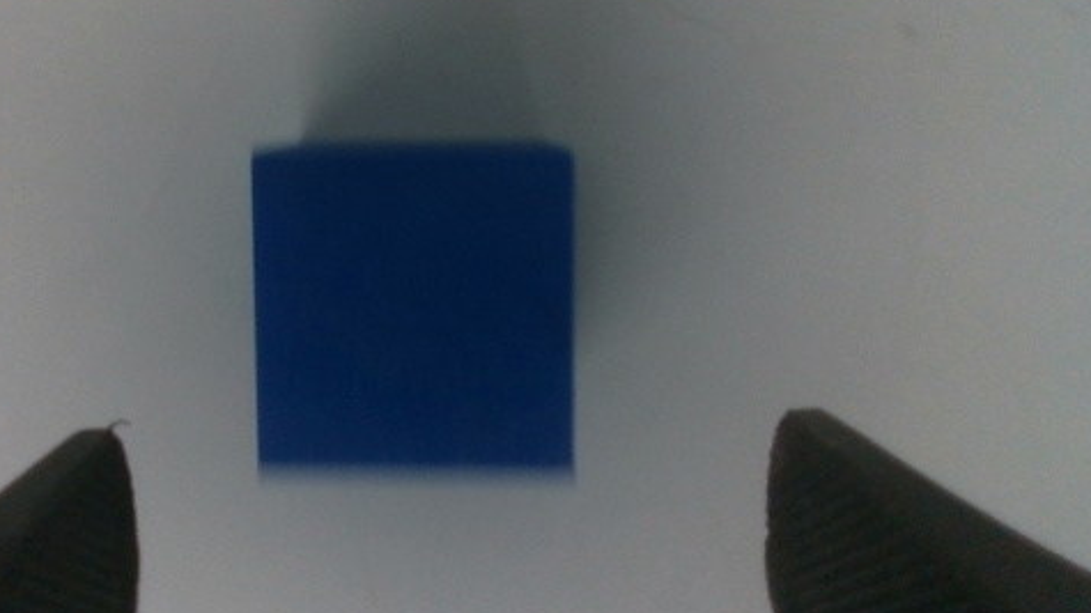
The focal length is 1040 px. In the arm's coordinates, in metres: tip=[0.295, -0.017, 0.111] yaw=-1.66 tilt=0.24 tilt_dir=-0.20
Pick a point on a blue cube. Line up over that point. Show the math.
Blue cube: at (409, 311)
Where the gripper would land: (434, 394)
Offset right in the picture ≈ -0.003 m
Offset up in the picture ≈ 0.014 m
Picture right, in the arm's axes = (cos(yaw), sin(yaw)) = (cos(-1.66), sin(-1.66)) = (-0.089, -0.996)
Picture up, in the arm's axes = (-sin(yaw), cos(yaw)) = (0.996, -0.089)
Move = offset right × picture right + offset up × picture up = -0.003 × (-0.089, -0.996) + 0.014 × (0.996, -0.089) = (0.014, 0.002) m
Goal = tip + move = (0.295, -0.017) + (0.014, 0.002) = (0.309, -0.015) m
Length of the move = √(0.014² + 0.002²) = 0.014 m
Lined up to begin with (within 0.02 m)? 0.014 < 0.02, so yes
